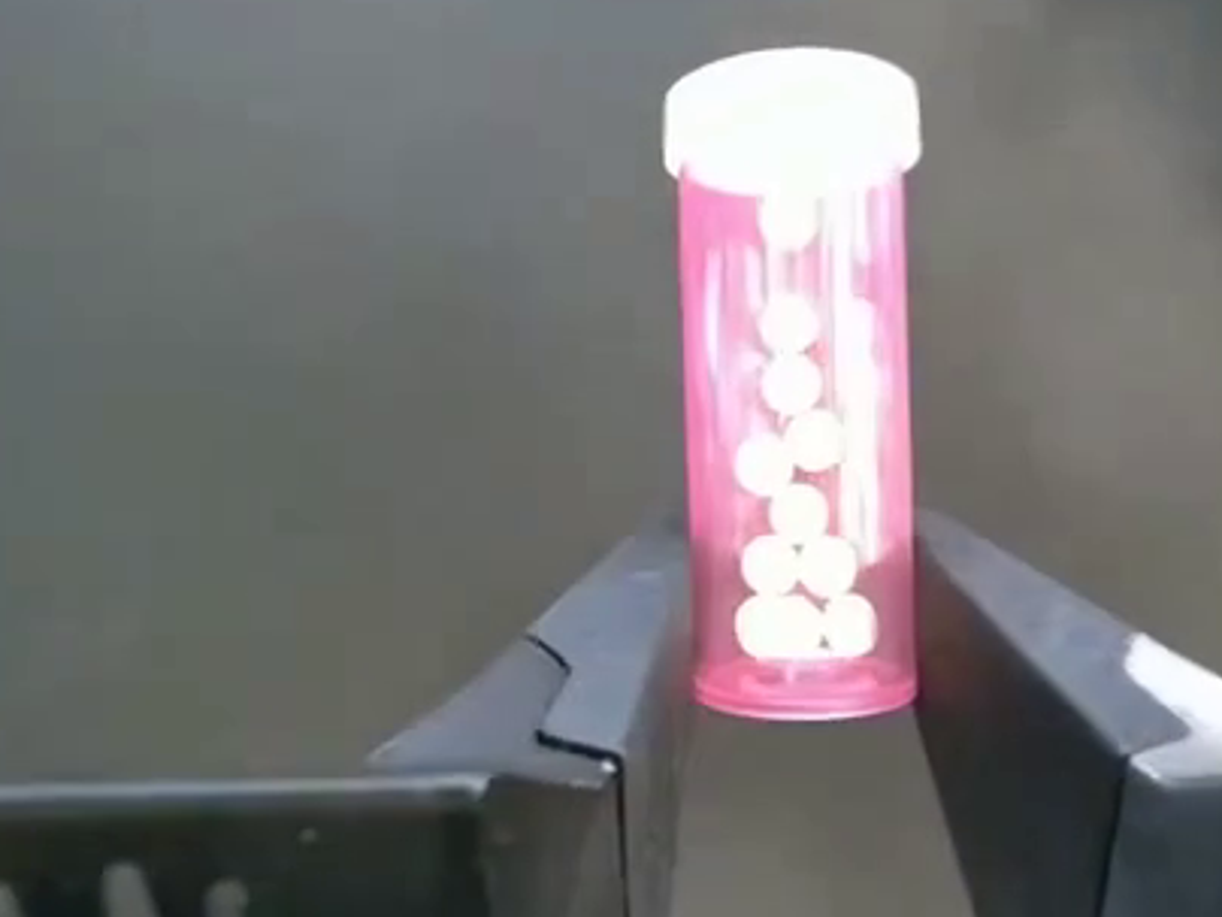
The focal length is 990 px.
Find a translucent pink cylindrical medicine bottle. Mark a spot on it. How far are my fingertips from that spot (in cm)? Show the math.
Where the fingertips would meet: at (826, 571), depth ≈ 10.9 cm
Translucent pink cylindrical medicine bottle: at (787, 119), depth ≈ 9.9 cm
Ahead = object depth - fingertip depth = 9.9 - 10.9 = -1.0 cm
Right of the fingertips ≈ -0.5 cm
Down from the fingertips ≈ -4.7 cm
Total distance = √(ahead² + right² + down²) = √((-1.0)² + (-0.5)² + (-4.7)²) = 4.8 cm
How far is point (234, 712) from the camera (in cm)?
18.7
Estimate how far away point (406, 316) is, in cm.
20.1
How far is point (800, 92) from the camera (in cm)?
9.9
